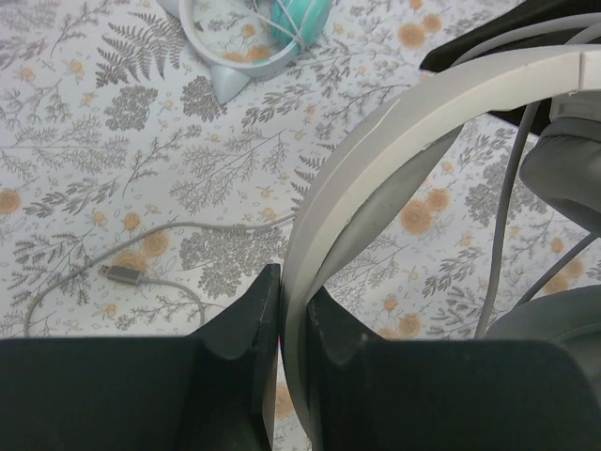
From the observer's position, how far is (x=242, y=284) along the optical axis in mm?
450

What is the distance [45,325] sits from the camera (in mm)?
415

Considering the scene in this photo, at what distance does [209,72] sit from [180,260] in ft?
0.809

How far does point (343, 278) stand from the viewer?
46.8cm

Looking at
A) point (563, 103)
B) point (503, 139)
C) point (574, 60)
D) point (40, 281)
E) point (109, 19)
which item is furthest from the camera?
point (503, 139)

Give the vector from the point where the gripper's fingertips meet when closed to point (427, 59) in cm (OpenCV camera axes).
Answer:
(7.4, -10.9, 4.7)

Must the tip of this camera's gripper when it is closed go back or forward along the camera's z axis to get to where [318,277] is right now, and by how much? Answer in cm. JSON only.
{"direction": "back", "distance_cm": 4.3}

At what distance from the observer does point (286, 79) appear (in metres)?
0.493

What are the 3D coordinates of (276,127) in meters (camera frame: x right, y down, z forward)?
(-0.022, -0.133, 0.482)

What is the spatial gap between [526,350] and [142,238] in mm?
456

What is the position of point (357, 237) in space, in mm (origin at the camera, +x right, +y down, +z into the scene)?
(18, 2, 106)

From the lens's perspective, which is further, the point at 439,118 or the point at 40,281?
the point at 40,281

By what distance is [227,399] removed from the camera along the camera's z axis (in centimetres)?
5.3

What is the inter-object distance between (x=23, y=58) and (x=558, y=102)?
56.2cm

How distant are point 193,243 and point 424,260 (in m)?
0.298

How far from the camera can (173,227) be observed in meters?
0.448

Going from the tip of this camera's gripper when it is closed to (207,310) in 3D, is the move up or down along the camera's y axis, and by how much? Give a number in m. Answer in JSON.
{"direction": "down", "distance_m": 0.080}

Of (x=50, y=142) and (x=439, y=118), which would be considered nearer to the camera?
(x=439, y=118)

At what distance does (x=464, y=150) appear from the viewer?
1.689ft

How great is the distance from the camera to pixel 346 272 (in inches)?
18.48

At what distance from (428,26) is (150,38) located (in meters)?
0.391

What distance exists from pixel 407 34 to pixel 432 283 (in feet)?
1.166

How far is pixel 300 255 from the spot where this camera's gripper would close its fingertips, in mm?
45

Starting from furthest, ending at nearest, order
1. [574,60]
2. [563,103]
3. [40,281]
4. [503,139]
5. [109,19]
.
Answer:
[503,139] > [109,19] > [40,281] > [563,103] > [574,60]

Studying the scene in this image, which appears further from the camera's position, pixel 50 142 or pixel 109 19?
pixel 109 19

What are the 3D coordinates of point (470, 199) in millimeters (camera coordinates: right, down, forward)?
(246, -40, 506)

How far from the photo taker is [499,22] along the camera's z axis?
17.6 centimetres
